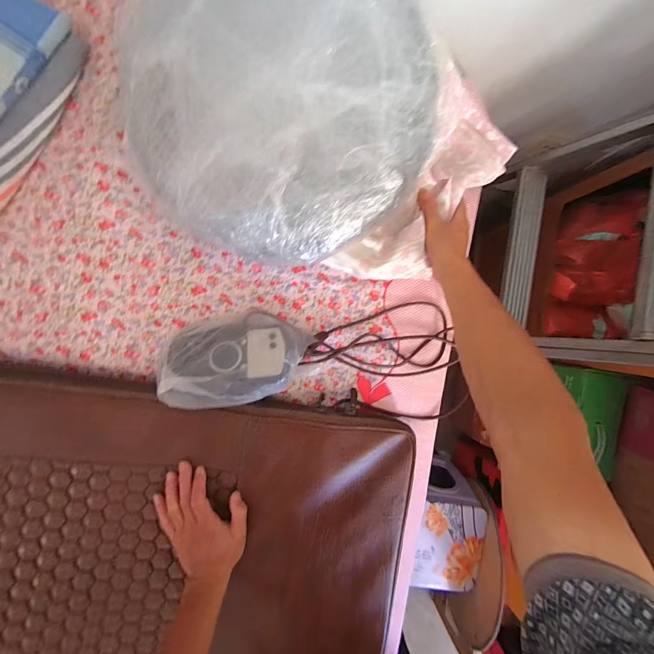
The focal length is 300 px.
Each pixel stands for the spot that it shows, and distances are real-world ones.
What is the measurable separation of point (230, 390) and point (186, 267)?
22.7 cm

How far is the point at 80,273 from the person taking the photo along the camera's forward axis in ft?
1.604

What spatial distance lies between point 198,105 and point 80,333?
1.275 feet

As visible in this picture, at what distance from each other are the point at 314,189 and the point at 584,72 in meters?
0.668

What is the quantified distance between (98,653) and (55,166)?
2.506ft

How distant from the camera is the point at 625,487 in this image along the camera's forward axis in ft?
2.222

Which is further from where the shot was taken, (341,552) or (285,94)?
(341,552)

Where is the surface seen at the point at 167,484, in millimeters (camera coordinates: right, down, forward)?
(-249, 246, 478)

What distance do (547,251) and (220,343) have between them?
0.855 m

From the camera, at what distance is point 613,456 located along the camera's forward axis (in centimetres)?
72.3

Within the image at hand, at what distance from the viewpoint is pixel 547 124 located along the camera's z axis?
2.280ft

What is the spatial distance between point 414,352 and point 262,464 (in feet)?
1.091

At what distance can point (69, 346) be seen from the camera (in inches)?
19.13

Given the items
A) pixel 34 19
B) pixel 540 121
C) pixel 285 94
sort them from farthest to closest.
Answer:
pixel 540 121
pixel 34 19
pixel 285 94

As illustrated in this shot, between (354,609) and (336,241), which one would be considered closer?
(336,241)

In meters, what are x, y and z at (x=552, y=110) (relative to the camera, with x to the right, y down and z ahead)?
(0.505, -0.486, 0.667)

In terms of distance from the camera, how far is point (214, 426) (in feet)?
1.628

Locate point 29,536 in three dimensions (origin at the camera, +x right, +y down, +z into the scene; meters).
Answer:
(-0.446, 0.313, 0.461)

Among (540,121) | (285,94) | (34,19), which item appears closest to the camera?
(285,94)

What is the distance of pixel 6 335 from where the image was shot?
1.552ft

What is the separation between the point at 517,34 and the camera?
1.945 ft

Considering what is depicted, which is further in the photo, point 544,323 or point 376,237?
point 544,323

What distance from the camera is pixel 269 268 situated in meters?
0.525
